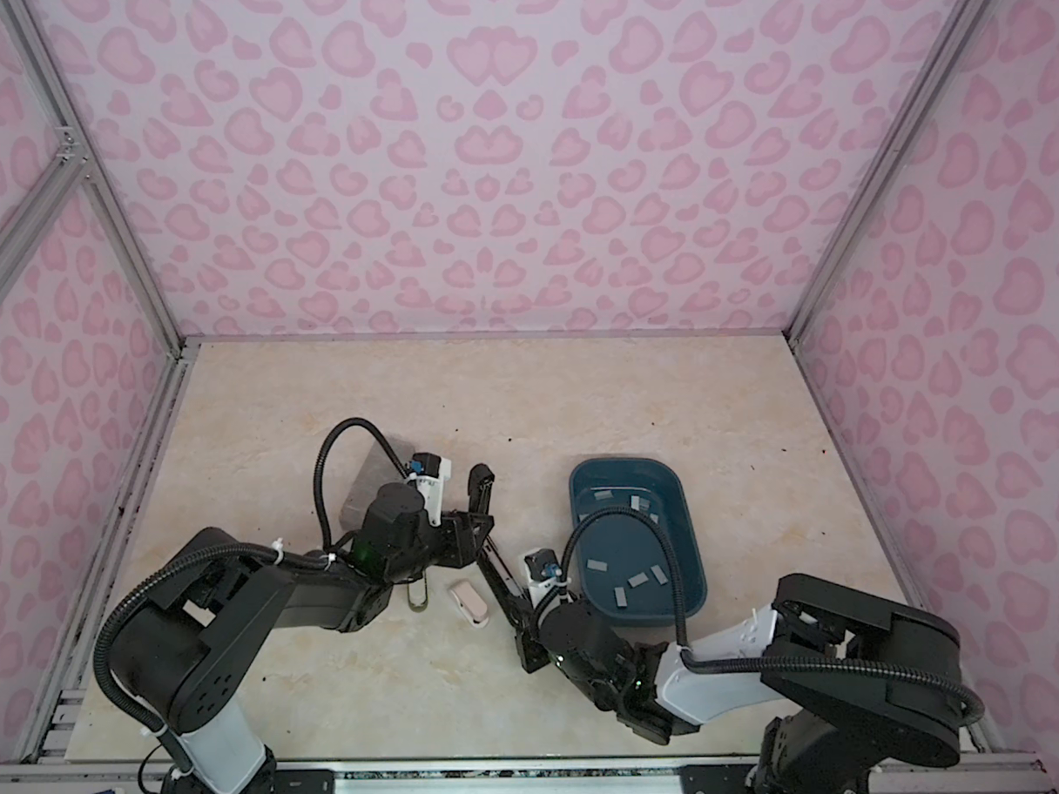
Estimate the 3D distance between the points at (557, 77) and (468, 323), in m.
0.468
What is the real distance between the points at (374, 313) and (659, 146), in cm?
56.7
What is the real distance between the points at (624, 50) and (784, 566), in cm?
75.9
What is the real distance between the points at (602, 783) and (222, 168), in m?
0.993
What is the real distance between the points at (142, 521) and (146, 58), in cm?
66.5
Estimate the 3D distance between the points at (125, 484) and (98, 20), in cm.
68.6
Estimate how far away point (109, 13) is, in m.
0.839
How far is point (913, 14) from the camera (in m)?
0.845
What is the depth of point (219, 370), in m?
1.194
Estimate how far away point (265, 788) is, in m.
0.658
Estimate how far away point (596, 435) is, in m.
1.093
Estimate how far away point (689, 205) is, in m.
1.063
